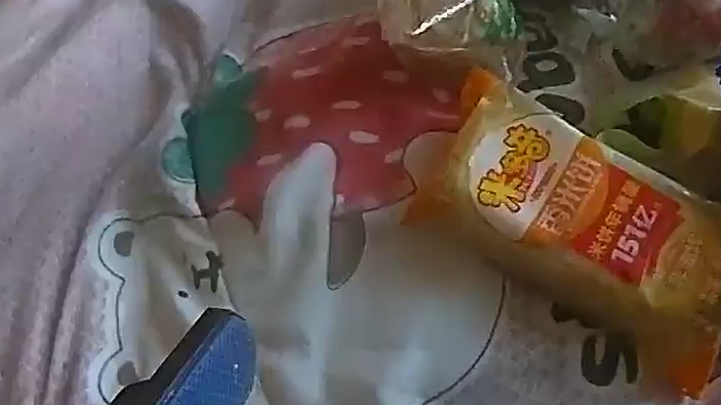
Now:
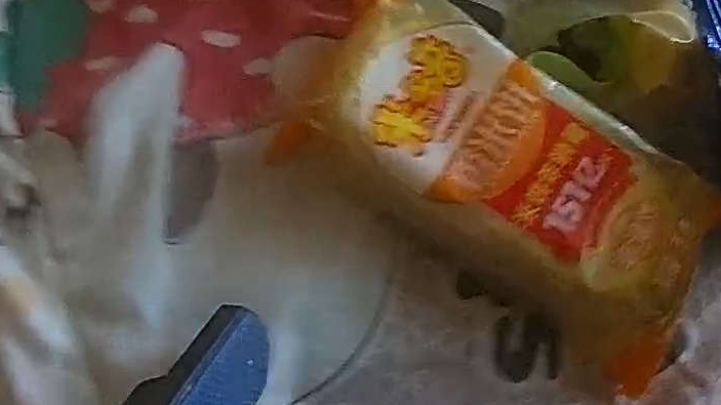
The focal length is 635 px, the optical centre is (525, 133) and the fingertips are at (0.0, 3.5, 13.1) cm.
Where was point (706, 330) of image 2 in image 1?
out of view
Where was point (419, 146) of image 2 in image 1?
[515, 205]
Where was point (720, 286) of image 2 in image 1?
out of view
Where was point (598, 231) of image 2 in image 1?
[654, 261]
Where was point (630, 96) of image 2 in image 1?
[679, 157]
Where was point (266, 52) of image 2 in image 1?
[399, 146]
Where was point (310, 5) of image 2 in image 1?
[430, 108]
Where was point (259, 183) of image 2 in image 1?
[397, 240]
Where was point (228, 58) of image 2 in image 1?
[370, 152]
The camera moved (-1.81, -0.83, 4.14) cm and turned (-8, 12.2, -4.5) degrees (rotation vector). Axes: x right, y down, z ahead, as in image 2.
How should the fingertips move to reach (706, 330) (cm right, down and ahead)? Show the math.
In image 1: out of view, so can't triangulate
Estimated depth: about 14.5 cm
Right of the camera: about 4.4 cm
Down from the camera: about 4.8 cm
From the fingertips = (right, down, depth) - fingertips = (4.4, 4.8, 14.5) - (0.0, 3.5, 13.1) = (4.4, 1.3, 1.4) cm
Between the fingers? maybe
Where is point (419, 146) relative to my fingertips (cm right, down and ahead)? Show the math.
In image 1: (515, 205)
Lens distortion: small
With the camera's turn undone = (515, 205) rotated by (8, -12.2, 4.5) degrees = (375, 110)
Shift in x = 375 - 419 = -44 px
Pixels from centre = 375 - 525 = -150 px
Depth = (focal length * move right - pixels from centre * move ahead) / shift = (635 * (-1.81) - (-150) * 4.14) / (-44) = (-1149.35 - (-621)) / (-44) = -528.35 / (-44) = 12.0 cm
Right of the camera = (x - centre x) * depth / focal length = (419 - 525) * 12.0 / 635 = -2.0 cm
Down from the camera = (y - centre y) * depth / focal length = (146 - 133) * 12.0 / 635 = 0.2 cm
From the fingertips = (right, down, depth) - fingertips = (-2.0, 0.2, 12.0) - (0.0, 3.5, 13.1) = (-2.0, -3.3, -1.1) cm
Between the fingers? no
